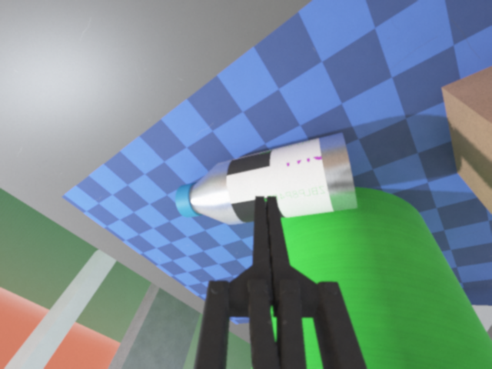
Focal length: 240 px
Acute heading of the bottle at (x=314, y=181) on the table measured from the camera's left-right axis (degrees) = 22
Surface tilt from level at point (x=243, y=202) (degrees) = 18
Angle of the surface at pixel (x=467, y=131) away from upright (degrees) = 0
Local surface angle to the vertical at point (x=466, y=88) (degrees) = 0
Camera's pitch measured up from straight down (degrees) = 41
